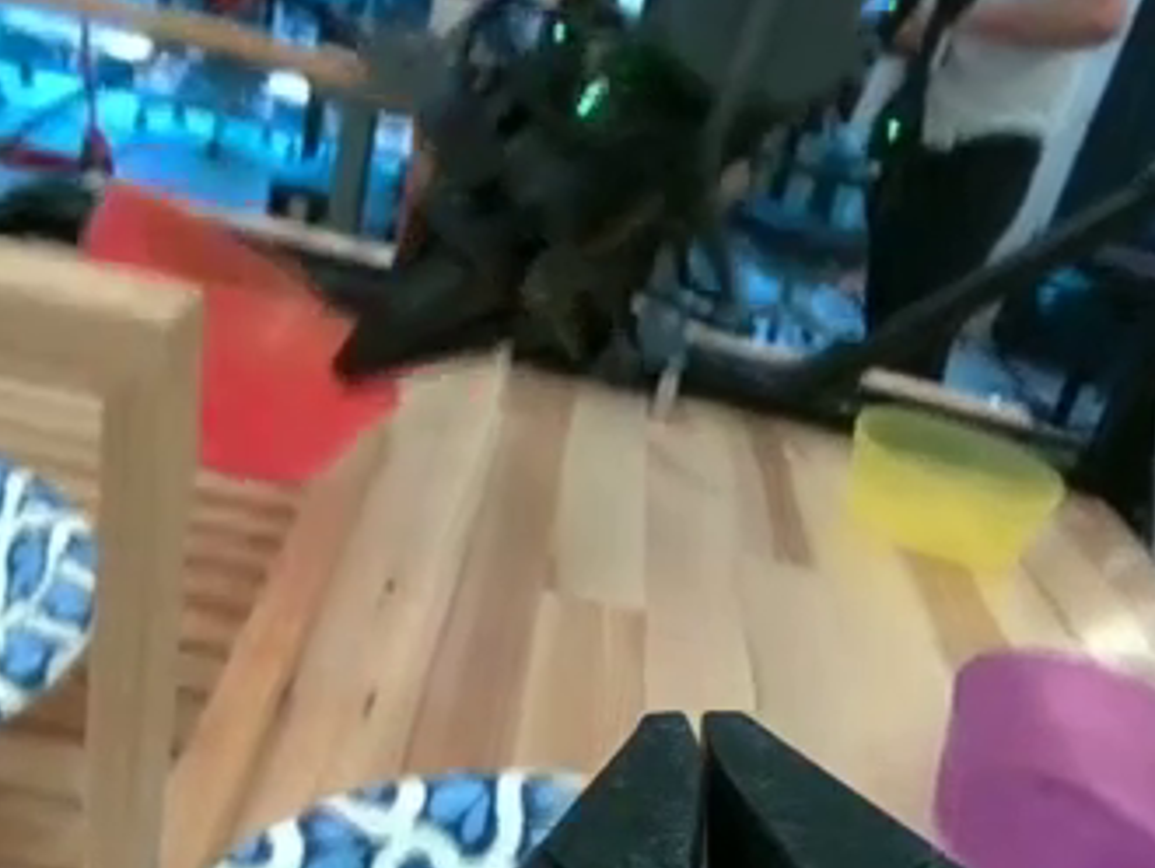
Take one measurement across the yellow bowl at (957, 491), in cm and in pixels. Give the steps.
Actual size ≈ 11.1 cm
Opposite edges: (852, 459), (1045, 523)
Apparent size = √((1045 - 852)² + (523 - 459)²) = 203 px
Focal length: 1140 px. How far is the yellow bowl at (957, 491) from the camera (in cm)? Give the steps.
Depth = focal length · actual size / apparent size = 1140 · 11.1 / 203 = 62.3 cm
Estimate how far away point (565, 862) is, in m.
0.07
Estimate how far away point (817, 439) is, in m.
0.77
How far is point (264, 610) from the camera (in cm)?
41.3
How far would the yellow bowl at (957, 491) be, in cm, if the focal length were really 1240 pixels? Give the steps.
Depth = focal length · actual size / apparent size = 1240 · 11.1 / 203 = 67.8 cm
